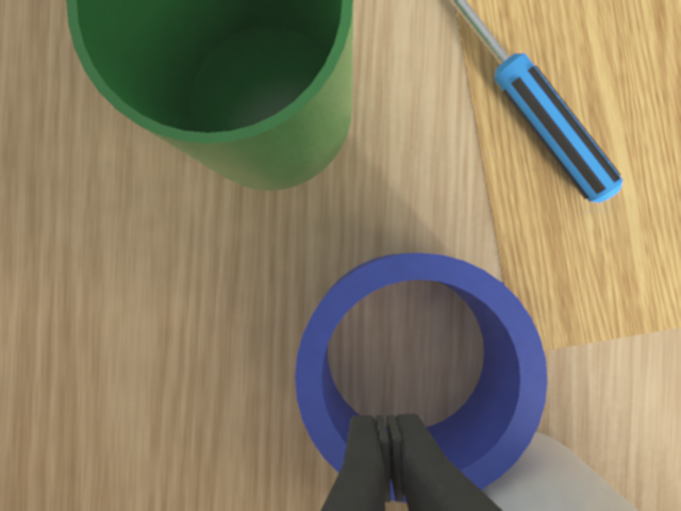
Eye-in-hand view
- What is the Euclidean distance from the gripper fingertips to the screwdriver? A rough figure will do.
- 159 mm
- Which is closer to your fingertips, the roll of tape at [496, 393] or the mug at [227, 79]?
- the roll of tape
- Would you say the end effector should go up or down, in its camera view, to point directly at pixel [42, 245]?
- up
